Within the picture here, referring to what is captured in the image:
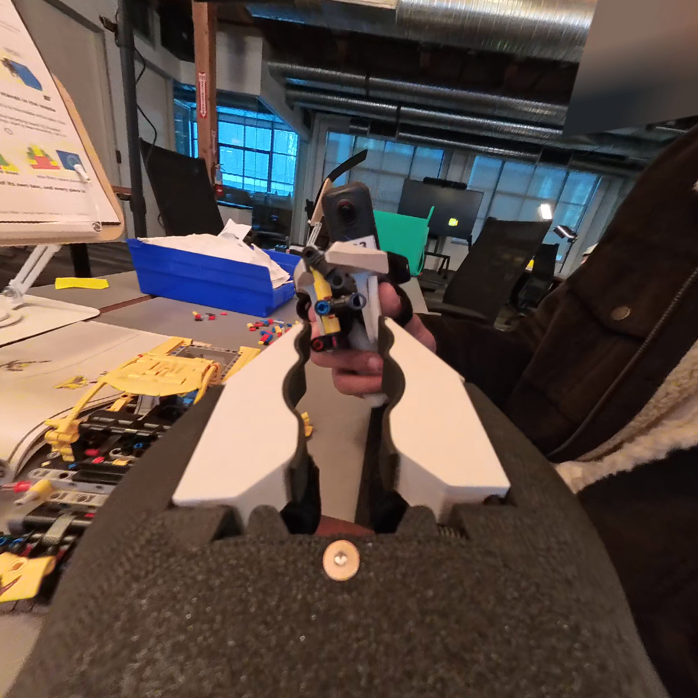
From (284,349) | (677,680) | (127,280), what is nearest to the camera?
(284,349)

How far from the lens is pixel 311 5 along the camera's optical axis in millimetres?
2770

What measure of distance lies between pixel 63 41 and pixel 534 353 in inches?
215.08

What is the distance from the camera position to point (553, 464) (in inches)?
12.04

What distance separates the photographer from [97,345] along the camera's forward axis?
1.293 ft

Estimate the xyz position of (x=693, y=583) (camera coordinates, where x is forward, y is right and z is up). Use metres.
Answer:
(0.169, 0.194, -0.131)

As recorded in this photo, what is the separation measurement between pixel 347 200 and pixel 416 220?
4.030 feet

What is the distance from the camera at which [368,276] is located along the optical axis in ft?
0.59

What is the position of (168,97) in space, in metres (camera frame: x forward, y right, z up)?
(4.688, -2.788, 3.902)

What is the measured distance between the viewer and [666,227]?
0.881 feet

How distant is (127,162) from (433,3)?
4.11 m

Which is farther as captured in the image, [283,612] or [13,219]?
[13,219]

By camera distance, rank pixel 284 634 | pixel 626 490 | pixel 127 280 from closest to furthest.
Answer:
pixel 284 634
pixel 626 490
pixel 127 280

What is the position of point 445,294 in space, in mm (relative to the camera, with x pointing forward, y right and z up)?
(1485, 476, 269)

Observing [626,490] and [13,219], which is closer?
[626,490]

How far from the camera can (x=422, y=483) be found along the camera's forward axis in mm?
67

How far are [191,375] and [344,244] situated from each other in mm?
171

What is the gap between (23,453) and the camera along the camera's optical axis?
0.21 metres

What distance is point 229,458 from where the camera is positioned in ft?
0.23

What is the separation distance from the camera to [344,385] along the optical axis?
0.24 m

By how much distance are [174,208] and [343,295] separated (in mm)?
1435

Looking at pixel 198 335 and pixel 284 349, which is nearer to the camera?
pixel 284 349

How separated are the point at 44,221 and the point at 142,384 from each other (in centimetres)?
31.8
